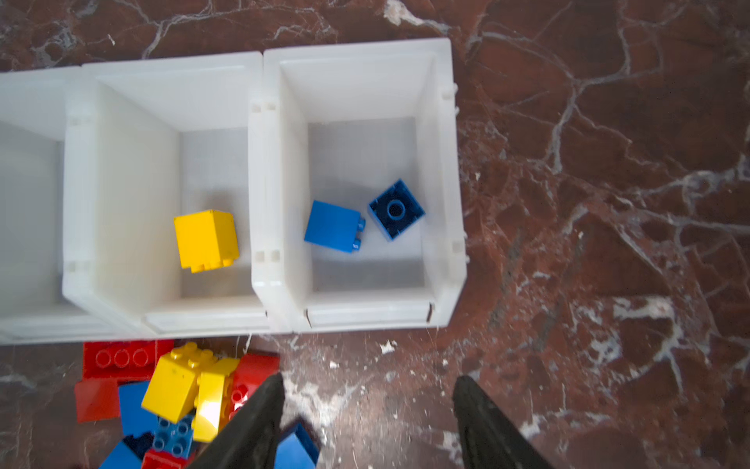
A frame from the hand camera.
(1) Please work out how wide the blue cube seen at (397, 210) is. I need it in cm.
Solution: 3.3 centimetres
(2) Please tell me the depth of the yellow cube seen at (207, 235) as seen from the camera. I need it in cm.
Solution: 20.9 centimetres
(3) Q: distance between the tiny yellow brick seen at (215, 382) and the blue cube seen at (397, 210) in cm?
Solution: 19.0 centimetres
